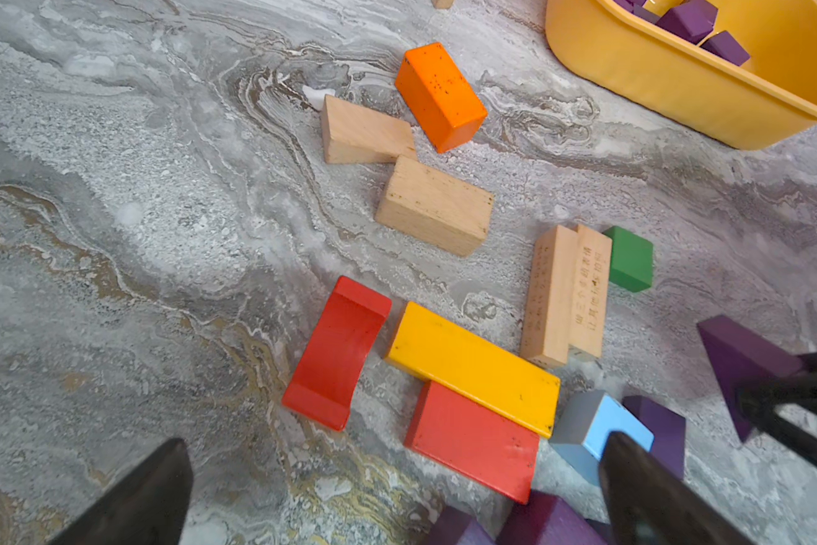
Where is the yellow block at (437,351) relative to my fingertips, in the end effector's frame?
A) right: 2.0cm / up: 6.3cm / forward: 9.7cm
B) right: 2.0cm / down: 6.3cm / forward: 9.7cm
B)
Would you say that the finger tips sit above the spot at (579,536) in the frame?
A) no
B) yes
B)
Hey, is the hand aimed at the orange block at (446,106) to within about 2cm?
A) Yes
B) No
B)
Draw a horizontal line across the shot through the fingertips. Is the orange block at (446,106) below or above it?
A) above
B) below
A)
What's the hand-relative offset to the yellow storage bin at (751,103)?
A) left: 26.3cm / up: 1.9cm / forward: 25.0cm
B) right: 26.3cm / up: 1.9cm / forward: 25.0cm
B)
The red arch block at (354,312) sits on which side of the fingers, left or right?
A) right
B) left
B)
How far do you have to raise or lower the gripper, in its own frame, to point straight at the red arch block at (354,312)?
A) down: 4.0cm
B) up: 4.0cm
A)
